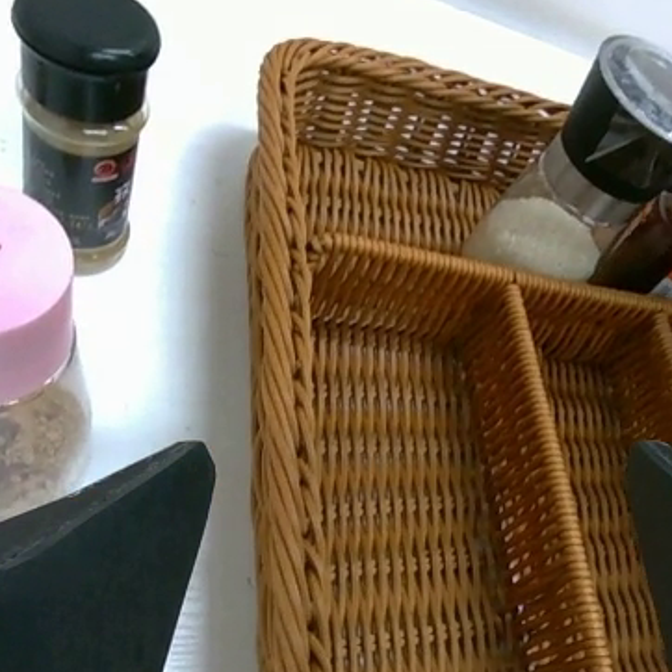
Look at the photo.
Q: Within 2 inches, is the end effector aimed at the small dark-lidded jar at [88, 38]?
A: no
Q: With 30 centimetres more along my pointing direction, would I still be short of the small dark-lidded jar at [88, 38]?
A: no
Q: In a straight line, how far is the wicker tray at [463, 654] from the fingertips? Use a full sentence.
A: Measured from the fingertips, the wicker tray at [463, 654] is 15.1 centimetres away.
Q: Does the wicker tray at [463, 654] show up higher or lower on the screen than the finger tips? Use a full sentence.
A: The wicker tray at [463, 654] is lower in the photo.
